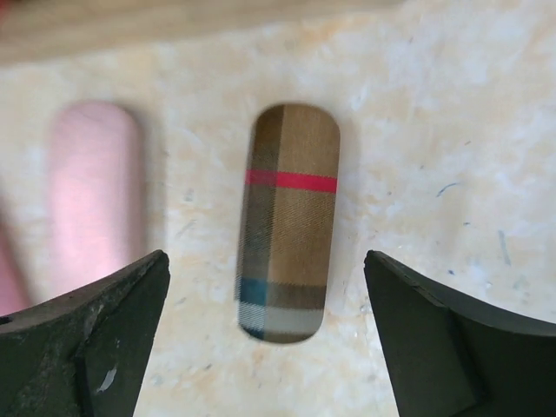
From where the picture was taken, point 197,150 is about 25.8 centimeters away.
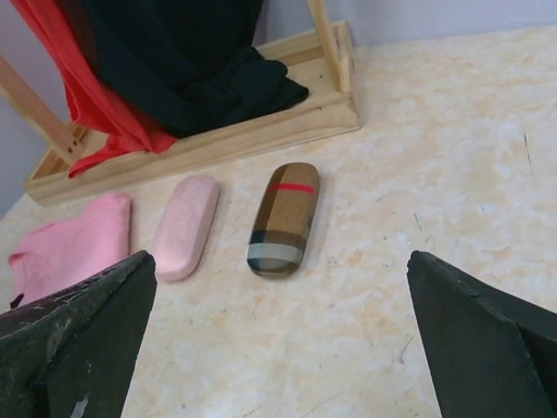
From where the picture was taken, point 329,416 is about 35.6 centimeters away.
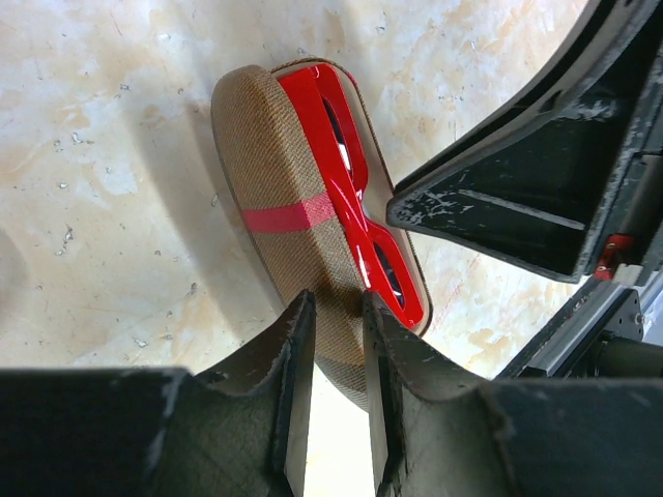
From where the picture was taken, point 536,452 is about 3.0 centimeters away.
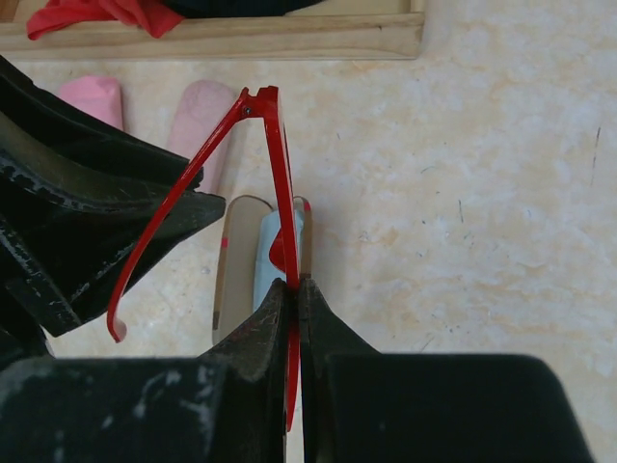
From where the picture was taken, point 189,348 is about 38.6 centimeters away.
